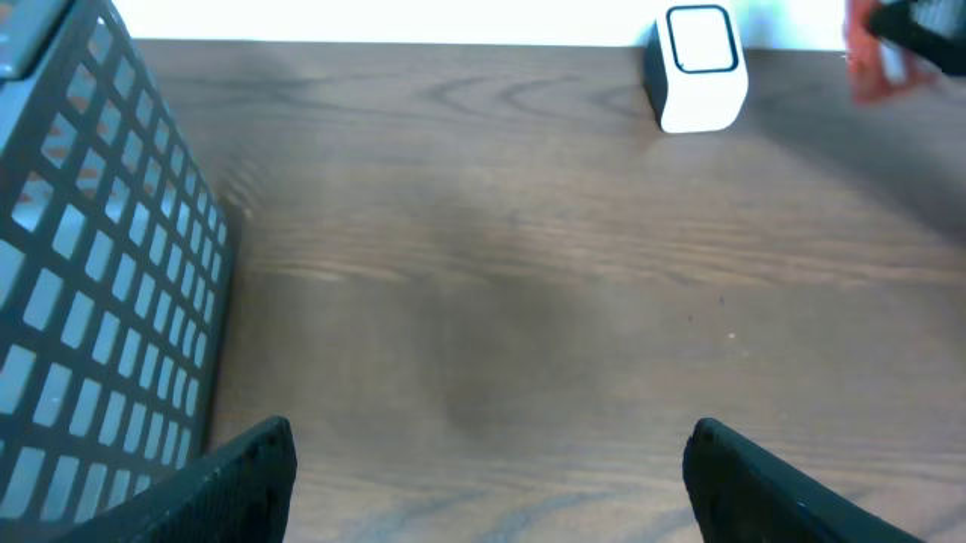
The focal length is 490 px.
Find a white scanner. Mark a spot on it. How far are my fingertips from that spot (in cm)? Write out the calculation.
Where the fingertips would meet: pixel (482, 445), depth ≈ 9.5 cm
White scanner: pixel (699, 68), depth ≈ 51.3 cm
Forward = object depth − fingertip depth = 51.3 − 9.5 = 41.8 cm
Right of the fingertips ≈ 22.5 cm
Down from the fingertips ≈ -24.8 cm
Total distance = √(forward² + right² + down²) = √(41.8² + 22.5² + (-24.8)²) = 53.6 cm
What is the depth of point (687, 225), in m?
0.496
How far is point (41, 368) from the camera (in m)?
0.219
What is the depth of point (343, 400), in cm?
40.8
